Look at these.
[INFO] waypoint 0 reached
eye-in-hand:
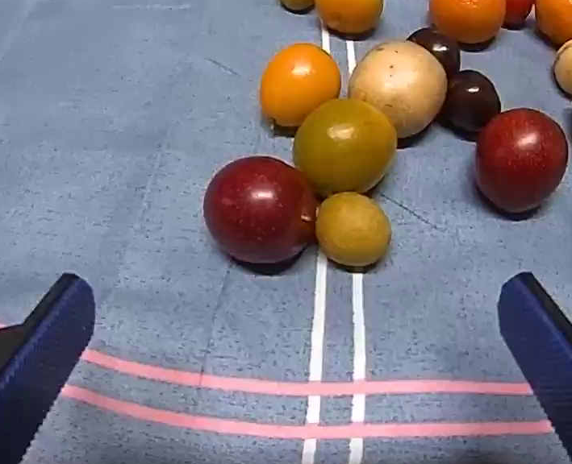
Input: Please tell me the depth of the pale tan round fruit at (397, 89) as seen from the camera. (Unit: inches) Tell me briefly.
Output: Looks like 7.8 inches.
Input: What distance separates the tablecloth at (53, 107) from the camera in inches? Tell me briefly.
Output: Depth: 9.0 inches.
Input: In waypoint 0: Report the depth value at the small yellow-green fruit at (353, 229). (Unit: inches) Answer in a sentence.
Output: It's about 6.7 inches away.
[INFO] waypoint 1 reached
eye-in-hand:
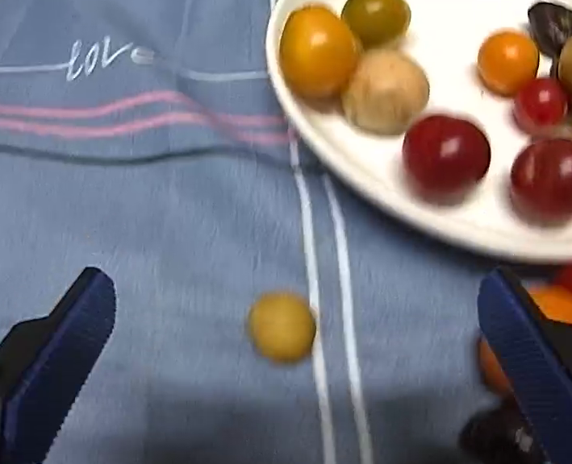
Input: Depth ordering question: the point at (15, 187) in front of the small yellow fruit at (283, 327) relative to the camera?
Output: nope
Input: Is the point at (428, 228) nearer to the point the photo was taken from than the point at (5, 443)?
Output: nope
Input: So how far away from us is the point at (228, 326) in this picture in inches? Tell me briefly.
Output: Maybe 7.7 inches.
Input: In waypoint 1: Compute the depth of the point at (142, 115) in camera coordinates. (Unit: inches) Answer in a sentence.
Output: It's about 9.6 inches away.
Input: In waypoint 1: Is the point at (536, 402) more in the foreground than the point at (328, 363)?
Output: yep
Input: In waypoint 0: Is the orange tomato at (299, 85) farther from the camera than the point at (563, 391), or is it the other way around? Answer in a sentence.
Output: The orange tomato at (299, 85) is the farther one.
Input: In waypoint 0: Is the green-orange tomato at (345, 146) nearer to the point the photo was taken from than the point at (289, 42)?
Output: yep
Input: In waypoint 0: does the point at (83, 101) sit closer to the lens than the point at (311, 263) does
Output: nope
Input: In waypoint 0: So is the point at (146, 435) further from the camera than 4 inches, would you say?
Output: yep
